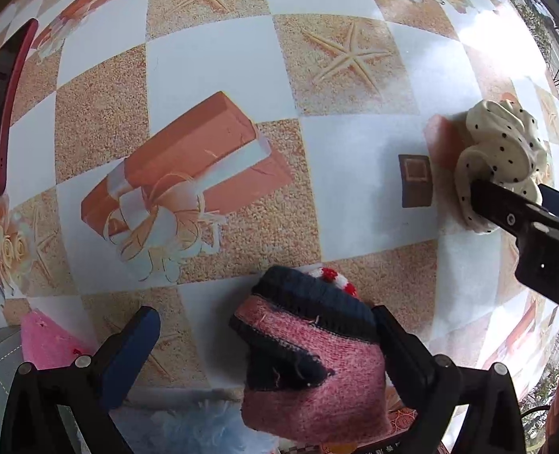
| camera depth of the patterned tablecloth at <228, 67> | 91 mm |
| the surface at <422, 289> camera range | 111 mm |
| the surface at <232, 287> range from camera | 103 mm |
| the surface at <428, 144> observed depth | 102 mm |
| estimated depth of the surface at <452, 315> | 115 mm |
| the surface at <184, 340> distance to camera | 105 mm |
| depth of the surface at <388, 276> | 108 mm |
